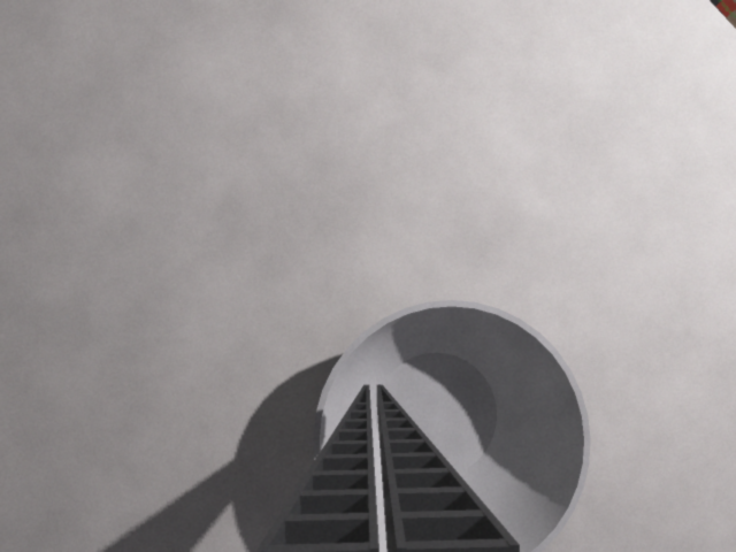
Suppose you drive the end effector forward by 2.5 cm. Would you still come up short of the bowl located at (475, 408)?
Yes
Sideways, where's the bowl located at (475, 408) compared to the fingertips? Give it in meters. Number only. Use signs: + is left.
-0.060
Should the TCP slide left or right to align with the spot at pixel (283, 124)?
left
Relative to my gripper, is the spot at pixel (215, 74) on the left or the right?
left
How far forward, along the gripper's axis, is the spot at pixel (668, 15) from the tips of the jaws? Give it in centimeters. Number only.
9.4
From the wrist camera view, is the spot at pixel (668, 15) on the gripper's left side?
No
